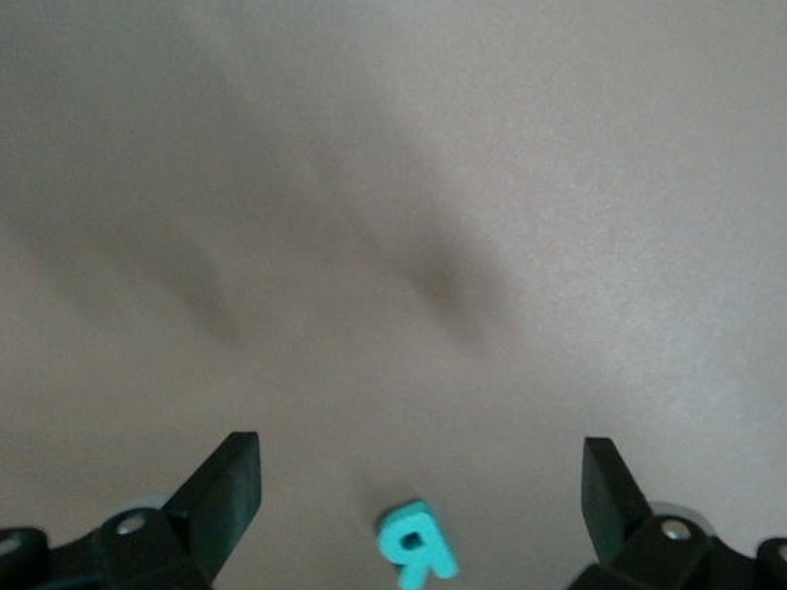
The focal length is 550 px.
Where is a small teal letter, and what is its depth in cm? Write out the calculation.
Pixel: (414, 544)
Endpoints: (390, 560), (442, 534)
Apparent size = sqrt((442 - 390)^2 + (560 - 534)^2) = 58 px
Physical size ≈ 2.4 cm
Depth = focal length * physical size / apparent size = 550 * 2.4 / 58 = 22.8 cm
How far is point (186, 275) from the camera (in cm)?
20.8
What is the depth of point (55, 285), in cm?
20.6
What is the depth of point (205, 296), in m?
0.210
